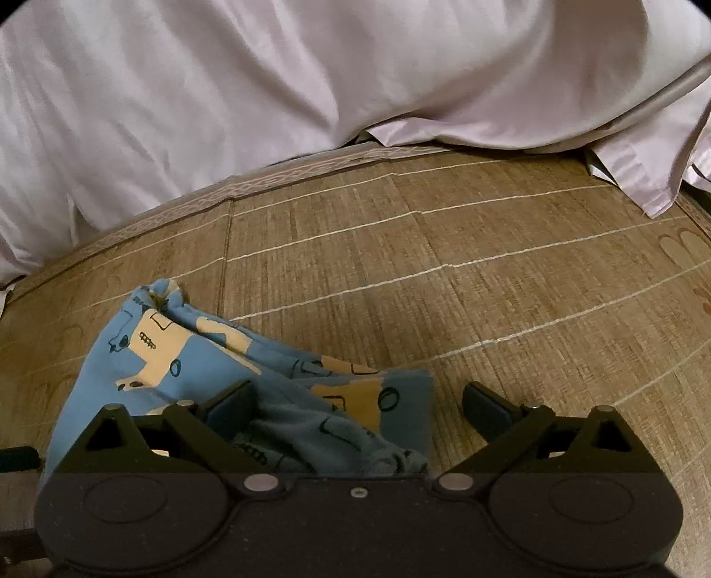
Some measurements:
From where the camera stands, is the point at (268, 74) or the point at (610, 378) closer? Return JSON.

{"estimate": "point at (610, 378)"}

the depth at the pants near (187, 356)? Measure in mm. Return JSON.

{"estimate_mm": 168}

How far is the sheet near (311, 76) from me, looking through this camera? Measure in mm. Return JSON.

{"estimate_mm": 278}

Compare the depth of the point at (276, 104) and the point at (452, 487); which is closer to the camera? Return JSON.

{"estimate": "point at (452, 487)"}

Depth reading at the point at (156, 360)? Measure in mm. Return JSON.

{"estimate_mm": 167}

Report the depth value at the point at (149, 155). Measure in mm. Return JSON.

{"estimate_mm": 306}

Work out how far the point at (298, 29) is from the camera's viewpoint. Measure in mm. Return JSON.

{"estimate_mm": 236}

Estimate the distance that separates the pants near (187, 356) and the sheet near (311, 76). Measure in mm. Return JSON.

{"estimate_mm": 285}

